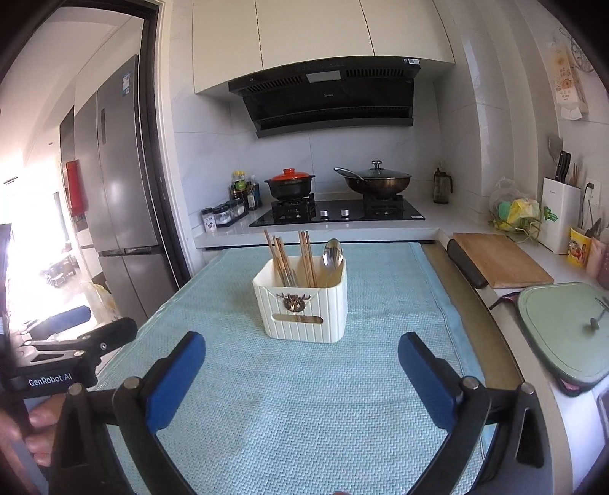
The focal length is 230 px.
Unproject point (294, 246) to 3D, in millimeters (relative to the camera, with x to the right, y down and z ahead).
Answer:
(-24, -63, 870)

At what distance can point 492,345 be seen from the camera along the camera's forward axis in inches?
12.52

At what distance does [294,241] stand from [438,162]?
0.979m

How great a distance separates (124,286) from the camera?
124.0cm

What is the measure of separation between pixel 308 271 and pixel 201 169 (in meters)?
0.877

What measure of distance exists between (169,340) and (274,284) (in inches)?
11.22

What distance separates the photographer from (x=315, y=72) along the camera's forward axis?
30.19 inches

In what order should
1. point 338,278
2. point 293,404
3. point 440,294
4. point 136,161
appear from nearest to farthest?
point 293,404, point 338,278, point 440,294, point 136,161

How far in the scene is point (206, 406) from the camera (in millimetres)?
307

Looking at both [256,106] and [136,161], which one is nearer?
[136,161]

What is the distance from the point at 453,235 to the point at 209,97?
4.359 ft

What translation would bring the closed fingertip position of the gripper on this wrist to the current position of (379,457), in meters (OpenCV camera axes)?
(0.099, 0.209, 0.079)

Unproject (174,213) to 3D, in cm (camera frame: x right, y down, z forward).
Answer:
(-53.6, -21.6, 87.6)

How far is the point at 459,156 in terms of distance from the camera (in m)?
0.842

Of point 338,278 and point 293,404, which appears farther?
point 338,278

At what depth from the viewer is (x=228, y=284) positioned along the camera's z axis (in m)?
0.680

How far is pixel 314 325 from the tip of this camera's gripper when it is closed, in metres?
0.290

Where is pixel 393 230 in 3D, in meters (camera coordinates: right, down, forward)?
(0.329, -0.117, 0.780)

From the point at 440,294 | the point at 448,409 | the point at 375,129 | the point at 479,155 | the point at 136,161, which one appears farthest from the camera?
the point at 375,129

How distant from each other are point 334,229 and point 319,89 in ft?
2.426

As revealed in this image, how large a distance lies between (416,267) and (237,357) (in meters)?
0.536

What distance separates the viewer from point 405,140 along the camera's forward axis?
109.3 centimetres

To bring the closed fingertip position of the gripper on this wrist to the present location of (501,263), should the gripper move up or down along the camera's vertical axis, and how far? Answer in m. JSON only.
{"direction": "up", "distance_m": 0.038}

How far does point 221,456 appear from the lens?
0.735 ft

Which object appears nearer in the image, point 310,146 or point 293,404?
point 293,404

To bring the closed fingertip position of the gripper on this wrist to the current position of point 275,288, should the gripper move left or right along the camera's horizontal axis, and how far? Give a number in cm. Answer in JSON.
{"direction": "left", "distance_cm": 4.3}

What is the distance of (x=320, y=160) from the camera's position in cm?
126.1
